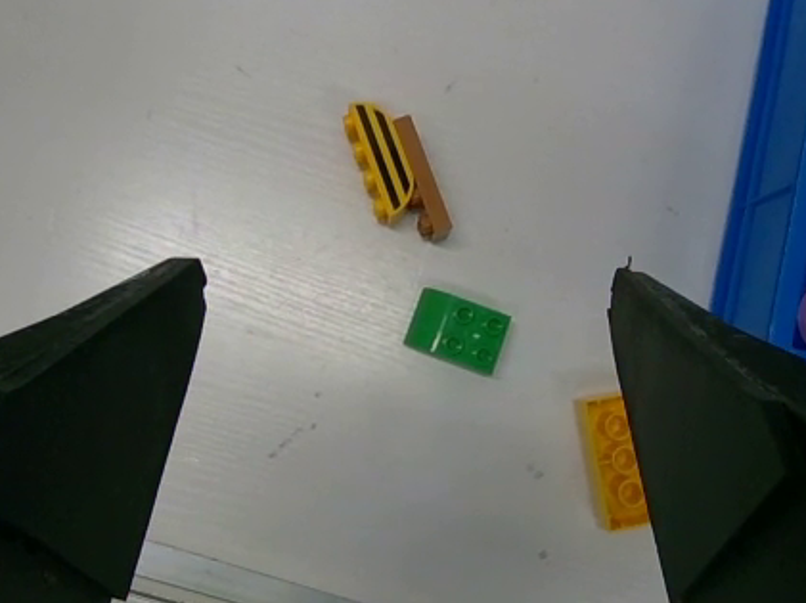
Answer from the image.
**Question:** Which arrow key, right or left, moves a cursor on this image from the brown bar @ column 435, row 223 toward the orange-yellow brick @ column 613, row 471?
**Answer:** right

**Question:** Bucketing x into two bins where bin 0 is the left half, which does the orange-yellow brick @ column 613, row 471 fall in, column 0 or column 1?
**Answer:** column 1

